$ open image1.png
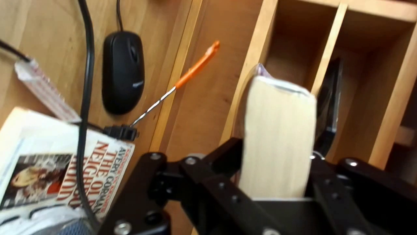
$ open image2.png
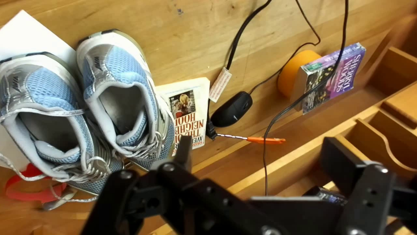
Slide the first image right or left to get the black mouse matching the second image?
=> right
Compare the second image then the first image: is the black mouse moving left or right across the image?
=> left
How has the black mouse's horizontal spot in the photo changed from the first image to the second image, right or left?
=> right
